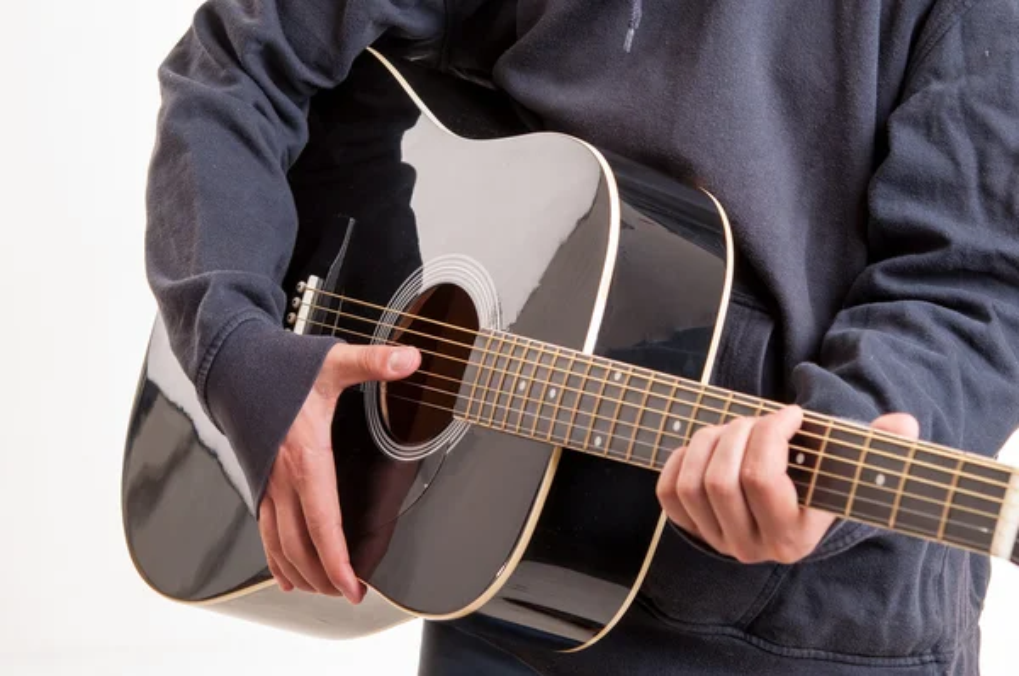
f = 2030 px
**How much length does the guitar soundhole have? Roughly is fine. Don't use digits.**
ten centimetres

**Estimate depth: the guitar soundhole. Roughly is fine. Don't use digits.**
one hundred twenty-two centimetres

